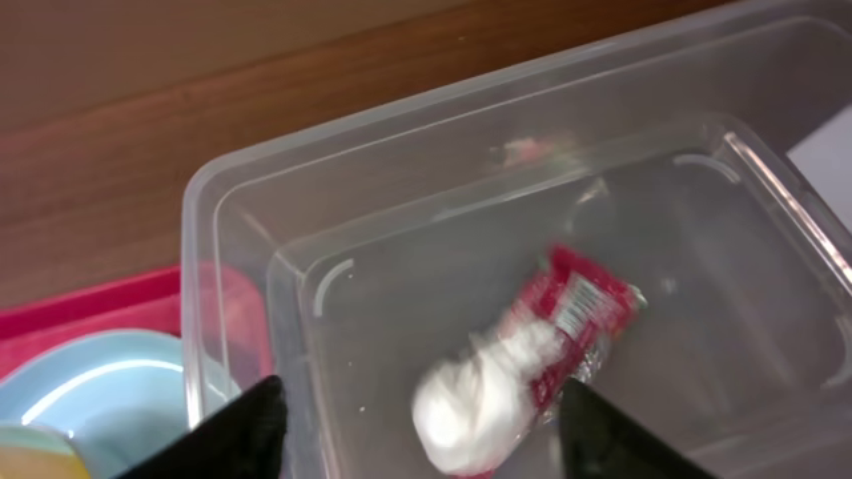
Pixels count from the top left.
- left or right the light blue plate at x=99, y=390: left
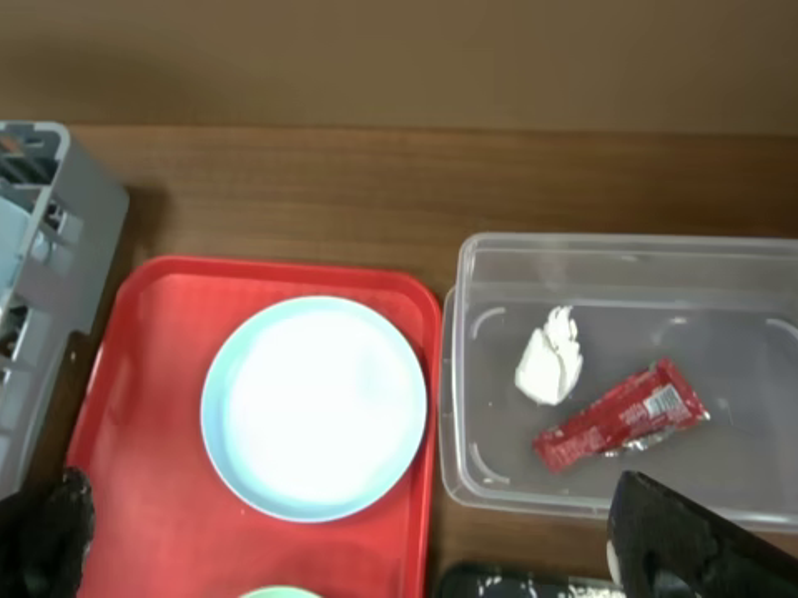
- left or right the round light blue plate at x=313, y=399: left
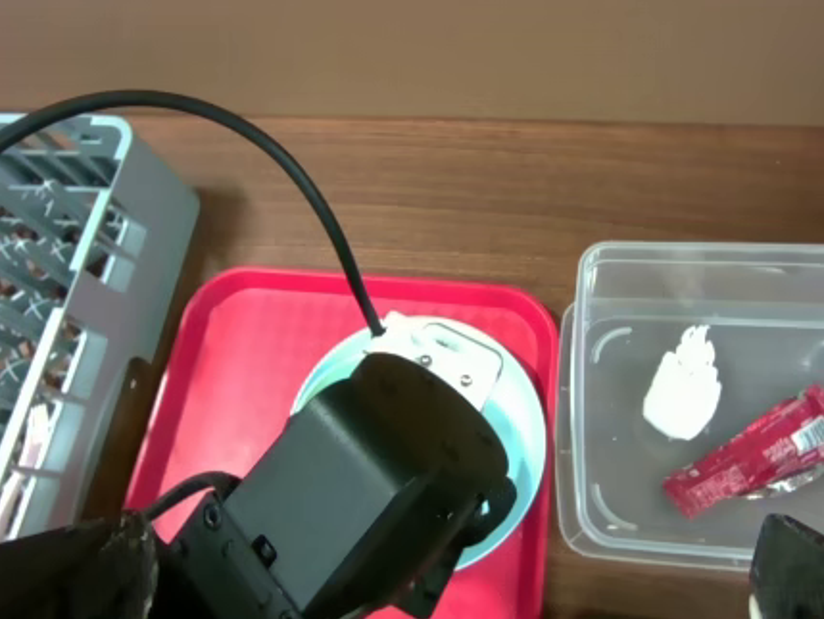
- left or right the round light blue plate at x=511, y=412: right
